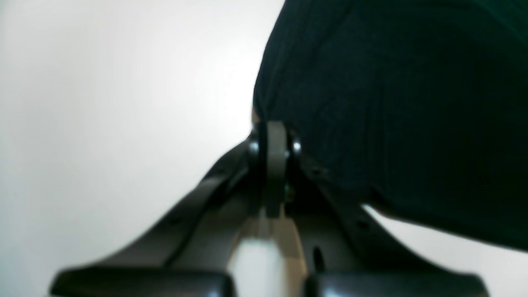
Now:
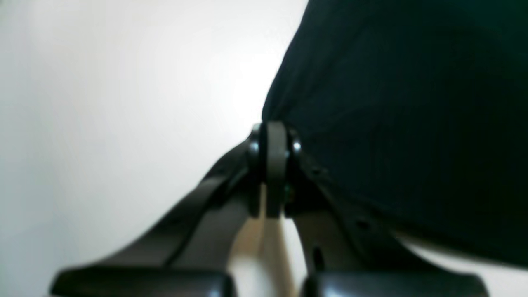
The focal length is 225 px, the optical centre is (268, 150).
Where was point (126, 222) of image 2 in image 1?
[90, 220]
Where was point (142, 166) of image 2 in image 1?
[109, 155]
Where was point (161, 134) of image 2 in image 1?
[131, 118]
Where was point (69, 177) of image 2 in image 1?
[25, 168]
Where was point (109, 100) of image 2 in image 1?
[71, 80]
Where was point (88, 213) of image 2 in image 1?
[47, 209]
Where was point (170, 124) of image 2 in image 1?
[141, 106]
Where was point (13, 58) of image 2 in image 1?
out of view
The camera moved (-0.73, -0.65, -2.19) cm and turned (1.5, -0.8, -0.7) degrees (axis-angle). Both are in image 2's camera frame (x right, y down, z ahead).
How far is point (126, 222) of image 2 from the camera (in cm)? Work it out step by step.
In image 1: (90, 220)
Lens distortion: small
With the camera's turn undone = (90, 220) rotated by (-1.5, 0.8, 0.7) degrees = (93, 224)
Disparity in x = 93 − 126 = -33 px
Pixels from centre = 93 − 268 = -175 px
Depth = (focal length × move right − pixels from centre × move ahead) / disparity = (225 × (-0.73) − (-175) × (-2.19)) / (-33) = (-164.25 − 383.25) / (-33) = -547.5 / (-33) = 16.6 cm
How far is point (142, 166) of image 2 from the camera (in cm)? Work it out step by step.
In image 1: (109, 155)
Lens distortion: small
With the camera's turn undone = (109, 155) rotated by (-1.5, 0.8, 0.7) degrees = (113, 159)
Disparity in x = 113 − 142 = -29 px
Pixels from centre = 113 − 268 = -155 px
Depth = (focal length × move right − pixels from centre × move ahead) / disparity = (225 × (-0.73) − (-155) × (-2.19)) / (-29) = (-164.25 − 339.45) / (-29) = -503.7 / (-29) = 17.4 cm
